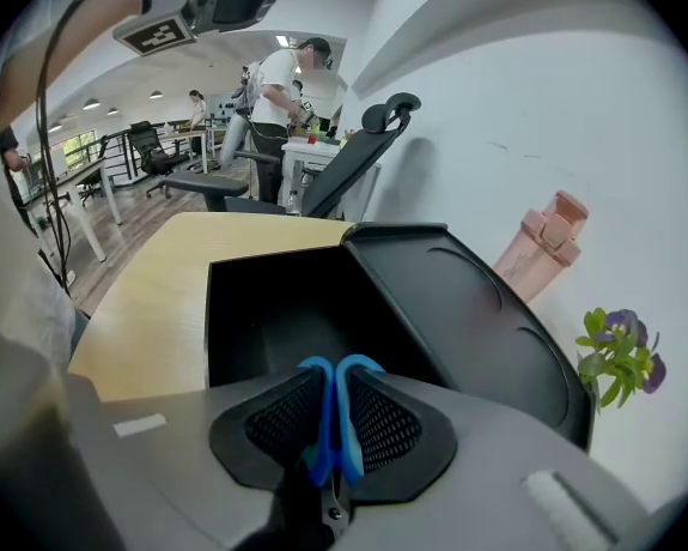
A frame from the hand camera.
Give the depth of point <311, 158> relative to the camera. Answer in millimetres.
About 922 millimetres
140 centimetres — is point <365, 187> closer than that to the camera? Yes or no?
Yes
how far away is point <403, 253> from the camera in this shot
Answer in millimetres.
About 150 millimetres
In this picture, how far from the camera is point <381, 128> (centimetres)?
About 48.0 centimetres
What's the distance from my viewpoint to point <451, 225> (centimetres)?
About 47.9 centimetres
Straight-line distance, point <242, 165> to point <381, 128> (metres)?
About 3.243 metres
